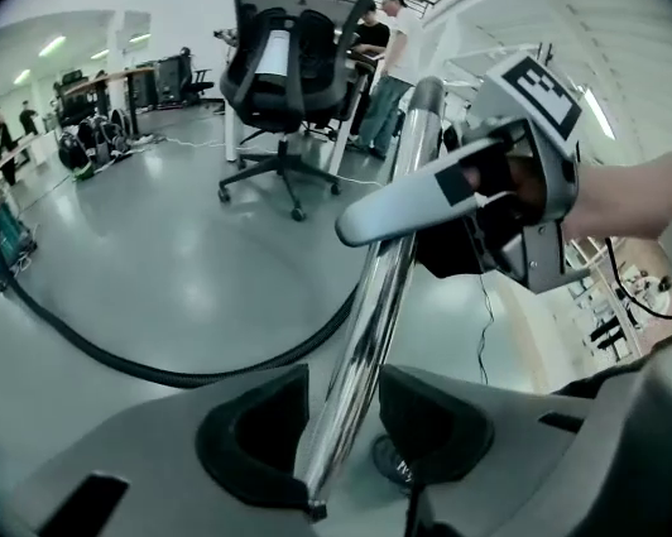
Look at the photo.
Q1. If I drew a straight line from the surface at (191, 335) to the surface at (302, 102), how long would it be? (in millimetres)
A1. 816

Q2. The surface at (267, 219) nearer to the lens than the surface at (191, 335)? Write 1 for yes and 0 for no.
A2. 0

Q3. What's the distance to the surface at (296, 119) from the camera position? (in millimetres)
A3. 585

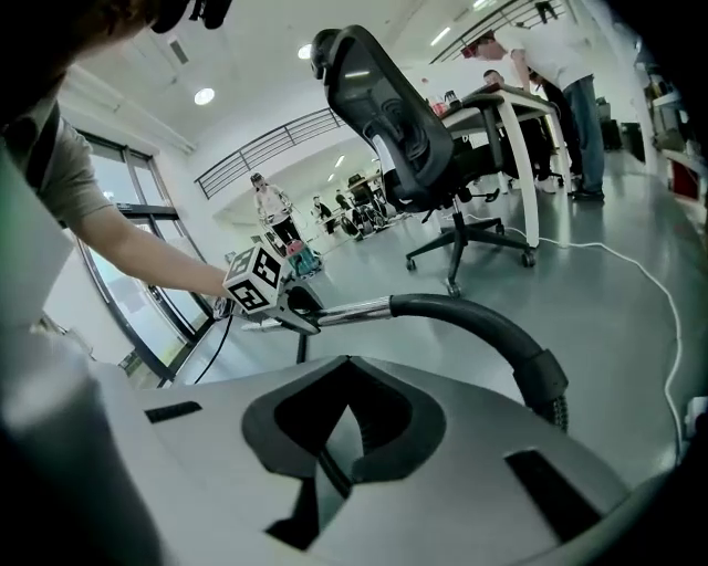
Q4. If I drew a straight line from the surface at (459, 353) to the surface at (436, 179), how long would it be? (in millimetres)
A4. 573

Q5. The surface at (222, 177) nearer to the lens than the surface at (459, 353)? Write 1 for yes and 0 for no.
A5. 0

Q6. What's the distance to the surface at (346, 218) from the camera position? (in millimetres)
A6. 2279

